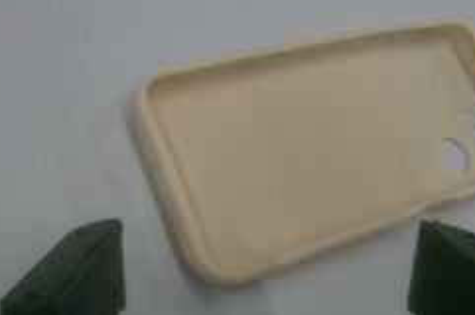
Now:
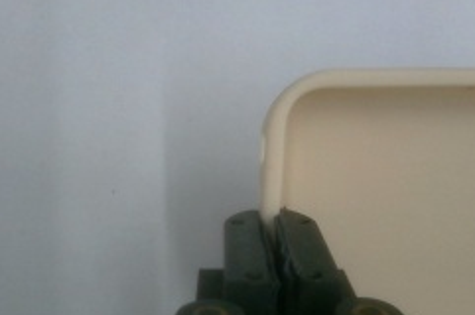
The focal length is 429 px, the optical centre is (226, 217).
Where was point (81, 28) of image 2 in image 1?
out of view
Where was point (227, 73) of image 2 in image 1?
[91, 67]
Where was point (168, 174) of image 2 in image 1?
[64, 172]
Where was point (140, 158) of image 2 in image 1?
[31, 166]
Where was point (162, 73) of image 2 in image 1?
[27, 85]
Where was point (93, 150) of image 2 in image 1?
out of view
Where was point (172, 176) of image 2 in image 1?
[69, 172]
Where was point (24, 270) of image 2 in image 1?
out of view
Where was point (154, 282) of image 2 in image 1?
hidden
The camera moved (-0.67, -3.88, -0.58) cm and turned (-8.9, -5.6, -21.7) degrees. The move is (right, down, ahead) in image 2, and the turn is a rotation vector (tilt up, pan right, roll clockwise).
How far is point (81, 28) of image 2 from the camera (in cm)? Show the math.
Match in image 1: out of view, so can't triangulate
Estimated depth ≈ 14.5 cm
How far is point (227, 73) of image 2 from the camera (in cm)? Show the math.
Match in image 1: (91, 67)
Lens distortion: small
With the camera's turn undone = (91, 67) rotated by (8.9, 5.6, 21.7) degrees = (207, -42)
Parallax in y = -42 - 73 = -115 px
Pixels from centre = -42 - 217 = -259 px
Depth = (focal length · move down - pixels from centre · move ahead) / parallax = (429 · (-3.88) - (-259) · (-0.58)) / (-115) = (-1664.52 - 150.22) / (-115) = -1814.74 / (-115) = 15.8 cm
